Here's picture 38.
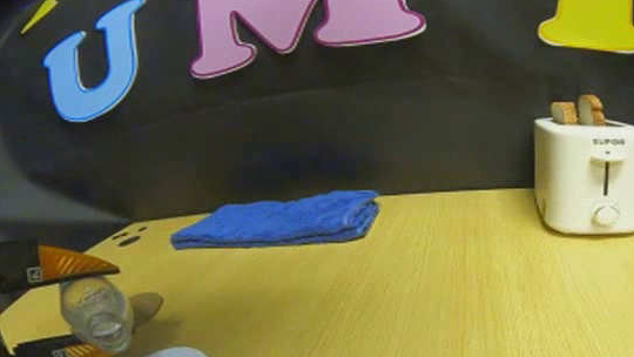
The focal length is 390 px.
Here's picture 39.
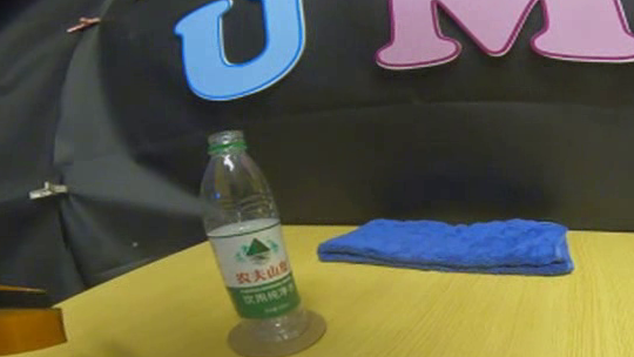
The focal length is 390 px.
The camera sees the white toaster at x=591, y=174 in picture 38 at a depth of 33.6 cm.
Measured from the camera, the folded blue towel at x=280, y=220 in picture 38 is 61.9 cm away.
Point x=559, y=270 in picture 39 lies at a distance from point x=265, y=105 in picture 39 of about 57.5 cm.
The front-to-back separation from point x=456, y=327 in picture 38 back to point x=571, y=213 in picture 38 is 9.3 cm.
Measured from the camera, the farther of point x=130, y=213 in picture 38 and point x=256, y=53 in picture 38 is point x=130, y=213 in picture 38.
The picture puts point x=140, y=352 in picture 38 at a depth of 34.6 cm.
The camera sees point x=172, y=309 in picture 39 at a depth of 46.4 cm.
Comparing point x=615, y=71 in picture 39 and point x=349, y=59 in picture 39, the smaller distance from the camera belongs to point x=615, y=71 in picture 39.
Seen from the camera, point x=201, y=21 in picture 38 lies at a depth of 58.3 cm.
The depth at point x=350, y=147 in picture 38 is 64.1 cm.
